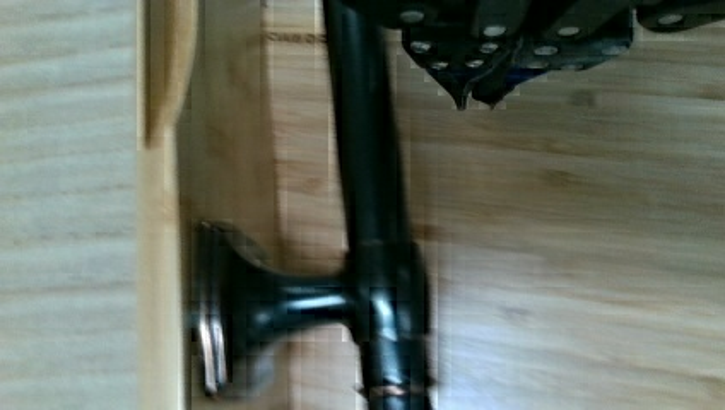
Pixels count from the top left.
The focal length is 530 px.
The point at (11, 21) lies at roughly 27.2 cm from the camera.
